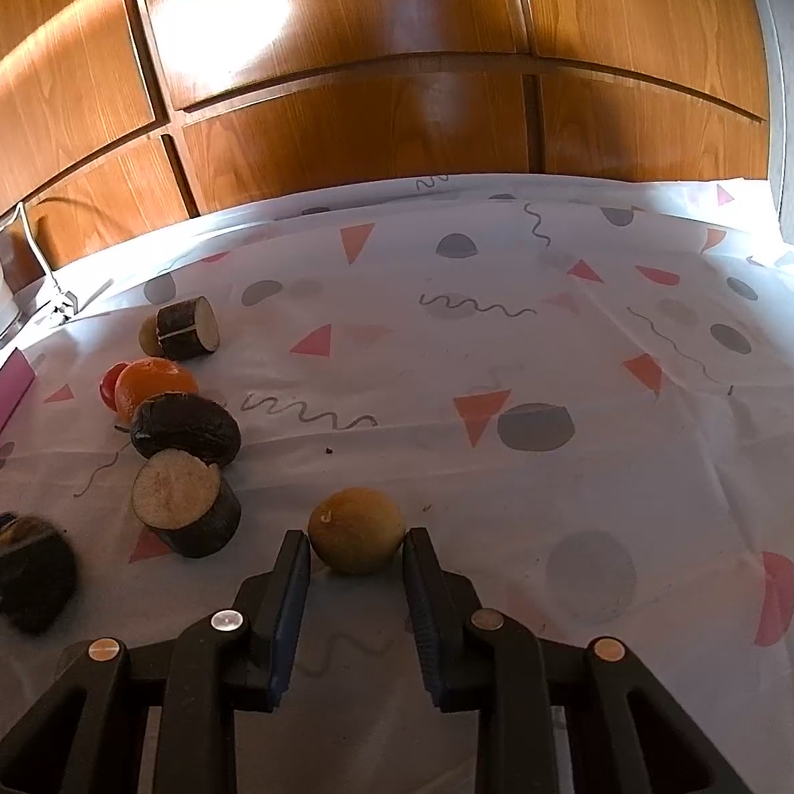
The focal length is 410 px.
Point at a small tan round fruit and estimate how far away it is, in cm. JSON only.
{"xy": [358, 527], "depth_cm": 11.3}
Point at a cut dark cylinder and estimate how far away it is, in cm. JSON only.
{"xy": [186, 327], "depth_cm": 21.2}
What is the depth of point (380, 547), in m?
0.112
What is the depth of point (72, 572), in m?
0.118
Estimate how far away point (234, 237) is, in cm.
36.5
